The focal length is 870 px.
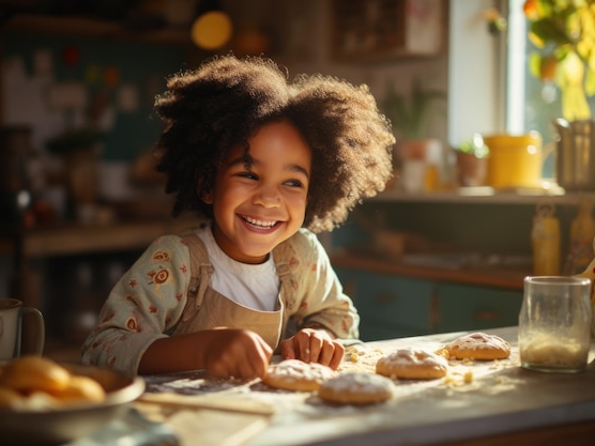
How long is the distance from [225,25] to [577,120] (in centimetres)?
227

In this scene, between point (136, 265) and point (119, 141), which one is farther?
point (119, 141)

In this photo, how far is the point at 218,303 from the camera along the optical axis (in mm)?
1601

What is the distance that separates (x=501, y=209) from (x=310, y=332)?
2080 millimetres

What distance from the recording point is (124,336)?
135 centimetres

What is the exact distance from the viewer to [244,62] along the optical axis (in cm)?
180

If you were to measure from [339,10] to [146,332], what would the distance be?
2684 millimetres

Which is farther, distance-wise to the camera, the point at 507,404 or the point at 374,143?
the point at 374,143

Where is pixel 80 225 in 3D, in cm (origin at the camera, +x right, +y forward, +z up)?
(-100, 398, -1)

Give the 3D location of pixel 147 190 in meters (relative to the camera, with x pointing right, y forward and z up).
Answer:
(-0.84, 4.86, 0.18)

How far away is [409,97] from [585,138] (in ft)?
3.78

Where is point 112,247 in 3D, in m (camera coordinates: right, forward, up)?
(-0.86, 4.05, -0.12)

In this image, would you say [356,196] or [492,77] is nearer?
[356,196]

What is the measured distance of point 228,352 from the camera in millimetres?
1206

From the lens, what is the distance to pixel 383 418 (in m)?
0.99

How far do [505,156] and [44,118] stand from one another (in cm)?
254

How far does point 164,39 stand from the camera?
472 centimetres

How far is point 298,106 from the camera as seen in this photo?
1671mm

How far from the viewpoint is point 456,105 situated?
3.53 m

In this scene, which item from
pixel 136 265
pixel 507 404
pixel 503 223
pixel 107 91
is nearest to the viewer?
pixel 507 404

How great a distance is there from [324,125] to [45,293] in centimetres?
311

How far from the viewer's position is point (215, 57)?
2.01 metres

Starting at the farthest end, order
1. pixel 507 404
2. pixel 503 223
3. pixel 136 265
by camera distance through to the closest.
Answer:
pixel 503 223 → pixel 136 265 → pixel 507 404
